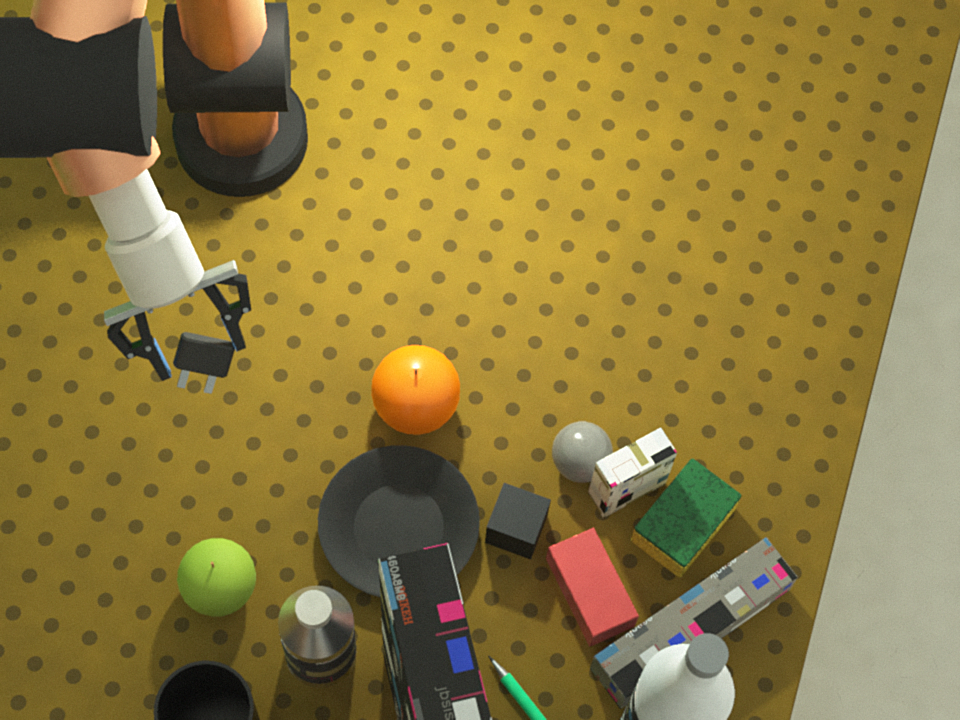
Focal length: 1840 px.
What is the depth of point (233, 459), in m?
1.733
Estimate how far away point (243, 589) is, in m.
1.632
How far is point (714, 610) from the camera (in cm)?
164.6
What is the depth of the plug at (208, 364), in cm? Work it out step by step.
Real span ≈ 4.4 cm
Edge pixels: (174, 357), (228, 369)
Span in the image = √((228 - 174)² + (369 - 357)²) = 55 px
Depth = focal length × real span / span in the image = 1840 × 4.4 / 55 = 147.2 cm
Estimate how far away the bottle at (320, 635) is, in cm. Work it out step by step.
Real span ≈ 6.1 cm
Edge pixels: (282, 643), (354, 629)
Span in the image = √((354 - 282)² + (643 - 629)²) = 73 px
Depth = focal length × real span / span in the image = 1840 × 6.1 / 73 = 153.8 cm
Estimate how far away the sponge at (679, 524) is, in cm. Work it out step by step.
Real span ≈ 9.6 cm
Edge pixels: (653, 557), (718, 477)
Span in the image = √((718 - 653)² + (557 - 477)²) = 103 px
Depth = focal length × real span / span in the image = 1840 × 9.6 / 103 = 171.5 cm
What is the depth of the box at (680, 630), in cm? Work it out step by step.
Real span ≈ 20.0 cm
Edge pixels: (603, 685), (782, 559)
Span in the image = √((782 - 603)² + (685 - 559)²) = 219 px
Depth = focal length × real span / span in the image = 1840 × 20.0 / 219 = 168.0 cm
